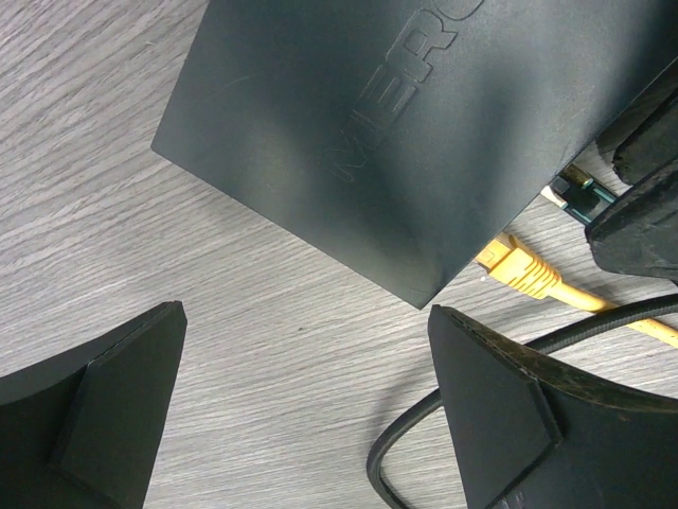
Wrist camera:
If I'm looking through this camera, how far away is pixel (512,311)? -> 18.1 centimetres.
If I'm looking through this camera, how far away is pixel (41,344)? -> 22.2 centimetres.
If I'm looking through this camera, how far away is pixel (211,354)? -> 21.4 centimetres.
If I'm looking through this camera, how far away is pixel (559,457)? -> 7.4 centimetres.
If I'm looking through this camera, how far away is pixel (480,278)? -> 17.5 centimetres.
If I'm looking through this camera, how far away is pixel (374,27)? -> 10.7 centimetres.
